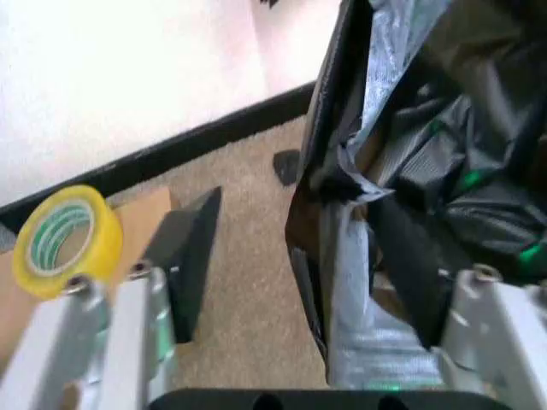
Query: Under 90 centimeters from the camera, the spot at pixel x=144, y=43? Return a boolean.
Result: true
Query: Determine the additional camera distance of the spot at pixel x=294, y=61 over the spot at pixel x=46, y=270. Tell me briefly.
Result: Close to 15.0 centimeters.
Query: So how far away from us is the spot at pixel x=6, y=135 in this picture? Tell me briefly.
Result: 38.9 centimeters, roughly.
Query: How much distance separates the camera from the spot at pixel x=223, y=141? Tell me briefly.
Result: Looks like 53.1 centimeters.
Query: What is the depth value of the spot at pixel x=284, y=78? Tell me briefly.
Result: About 50.3 centimeters from the camera.
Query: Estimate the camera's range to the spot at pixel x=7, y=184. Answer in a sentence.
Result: It's 43.2 centimeters away.
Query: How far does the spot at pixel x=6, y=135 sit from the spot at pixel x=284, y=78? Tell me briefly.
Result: Approximately 43.1 centimeters.
